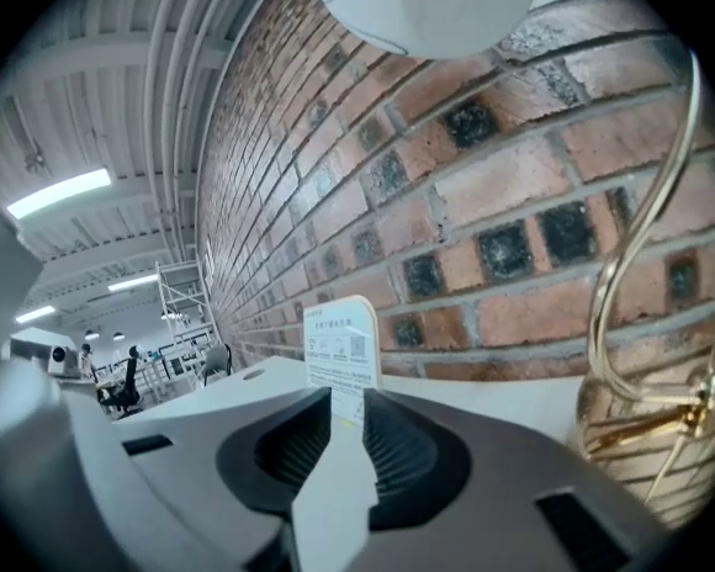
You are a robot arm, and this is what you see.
* **the spot at pixel <387, 332> vs the spot at pixel <324, 353> farther:** The spot at pixel <387, 332>
* **nearer to lens (the spot at pixel <227, 153> / the spot at pixel <305, 406>):** The spot at pixel <305, 406>
* **lens-to-spot at pixel <425, 153> distance:** 162 mm
